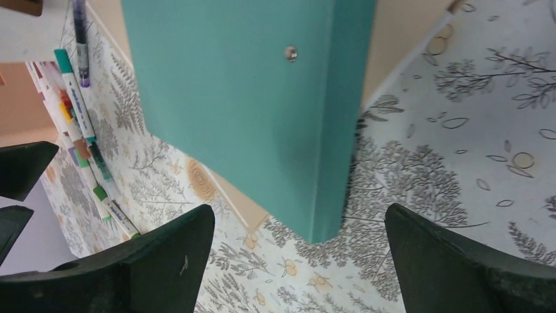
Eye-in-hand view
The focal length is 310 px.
Operator: L/R offset to the teal folder at (253, 111) from the tips?
Robot: 0.029 metres left
Operator: How far back from the lens is the teal folder at (253, 111)?
Robot: roughly 0.192 metres
